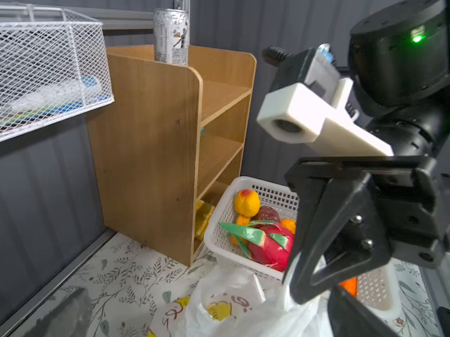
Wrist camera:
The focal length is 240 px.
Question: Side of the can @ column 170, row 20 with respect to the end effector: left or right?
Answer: left

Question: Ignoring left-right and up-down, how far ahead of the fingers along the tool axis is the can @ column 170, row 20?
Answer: 35.9 cm

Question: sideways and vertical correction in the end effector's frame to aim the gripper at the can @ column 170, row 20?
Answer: left 5.2 cm, then up 10.7 cm

